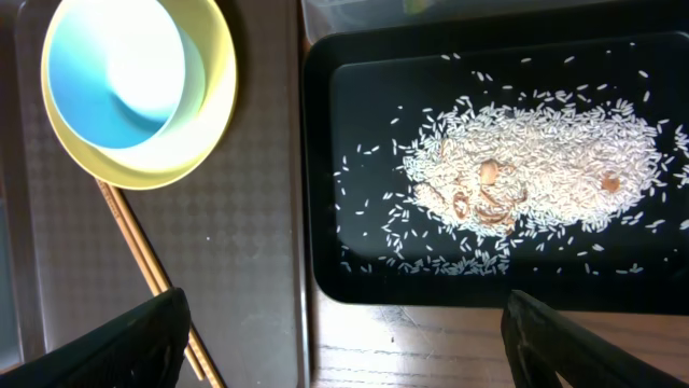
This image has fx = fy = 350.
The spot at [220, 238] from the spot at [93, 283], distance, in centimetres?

Approx. 14.9 centimetres.

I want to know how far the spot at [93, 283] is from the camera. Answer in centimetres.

Approx. 34.0 centimetres.

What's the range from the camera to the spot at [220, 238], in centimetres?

Approx. 30.7 centimetres.

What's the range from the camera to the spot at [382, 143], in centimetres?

Approx. 27.2 centimetres.

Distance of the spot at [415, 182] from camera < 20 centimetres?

No.

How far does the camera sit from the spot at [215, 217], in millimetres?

Approx. 306 millimetres.

